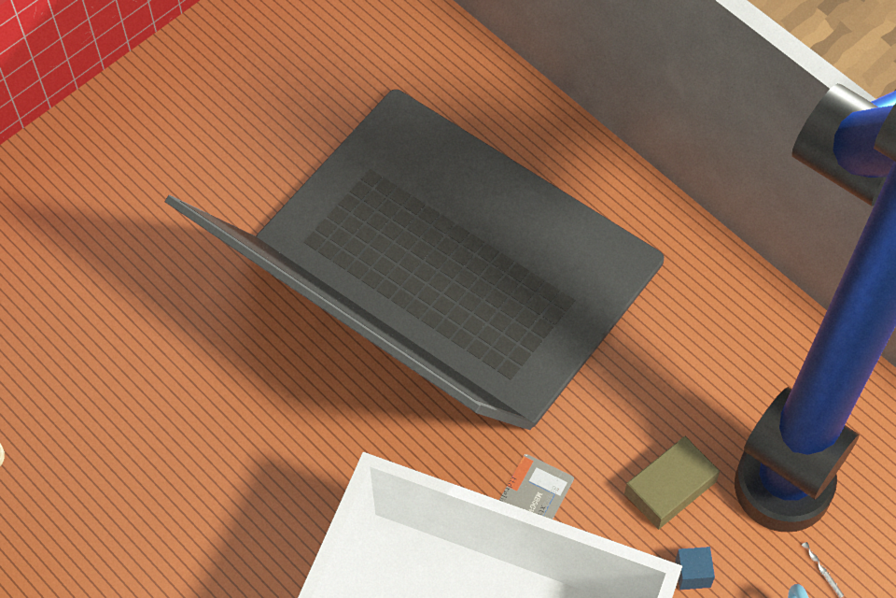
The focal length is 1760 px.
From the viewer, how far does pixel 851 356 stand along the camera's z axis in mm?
1426

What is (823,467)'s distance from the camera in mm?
1553

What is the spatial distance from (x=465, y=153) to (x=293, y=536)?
455mm

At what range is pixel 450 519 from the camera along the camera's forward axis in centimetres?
161.3

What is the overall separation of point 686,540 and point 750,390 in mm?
174

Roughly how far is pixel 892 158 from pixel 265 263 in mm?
585

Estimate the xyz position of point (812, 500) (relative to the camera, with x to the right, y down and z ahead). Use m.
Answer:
(0.341, 0.188, 1.646)

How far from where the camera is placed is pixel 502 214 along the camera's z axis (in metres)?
1.825

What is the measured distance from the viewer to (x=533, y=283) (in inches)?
70.25

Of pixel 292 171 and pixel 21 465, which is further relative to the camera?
pixel 292 171

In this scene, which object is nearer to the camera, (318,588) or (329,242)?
(318,588)

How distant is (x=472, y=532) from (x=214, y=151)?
52.9cm

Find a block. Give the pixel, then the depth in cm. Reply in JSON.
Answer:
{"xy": [671, 482], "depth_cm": 166.2}

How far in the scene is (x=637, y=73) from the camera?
1.765 meters

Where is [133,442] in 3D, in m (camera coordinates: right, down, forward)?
(-0.308, 0.140, 1.719)

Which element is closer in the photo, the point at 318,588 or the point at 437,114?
the point at 318,588

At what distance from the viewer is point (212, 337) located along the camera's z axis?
1773 millimetres

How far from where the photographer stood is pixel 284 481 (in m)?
1.698
